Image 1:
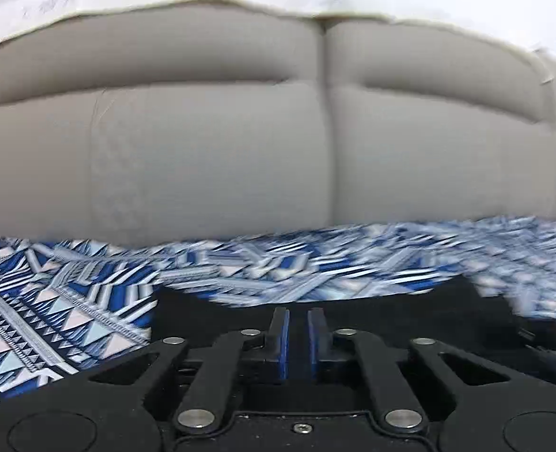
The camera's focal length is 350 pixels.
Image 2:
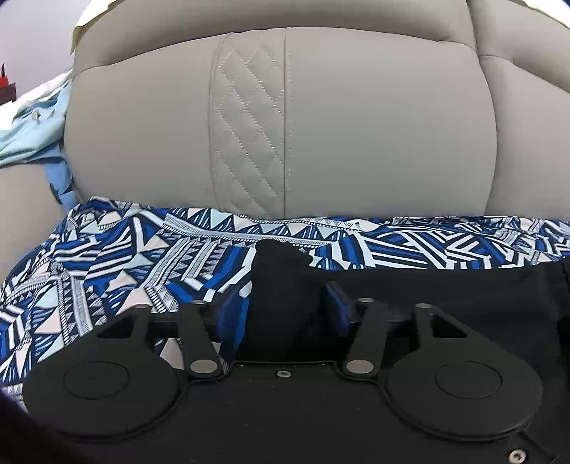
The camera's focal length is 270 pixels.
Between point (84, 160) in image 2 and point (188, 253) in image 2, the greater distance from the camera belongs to point (84, 160) in image 2.
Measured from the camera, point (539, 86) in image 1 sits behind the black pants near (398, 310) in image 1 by 340mm.
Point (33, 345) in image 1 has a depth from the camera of 234mm.
